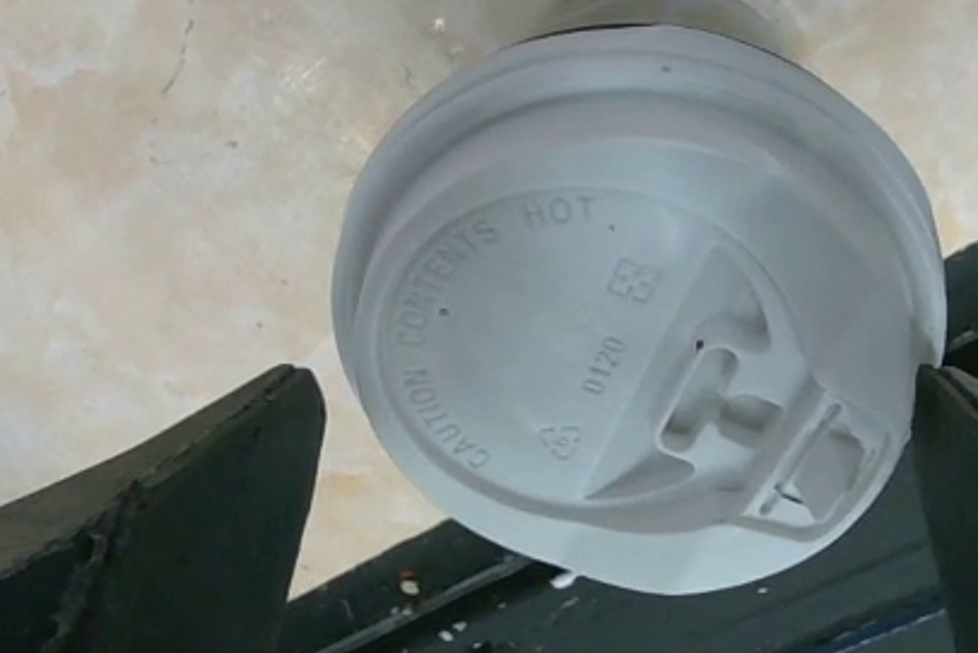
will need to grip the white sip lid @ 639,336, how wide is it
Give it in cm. It's about 8.4 cm across.
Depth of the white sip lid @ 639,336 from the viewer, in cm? It's about 14.4 cm away.
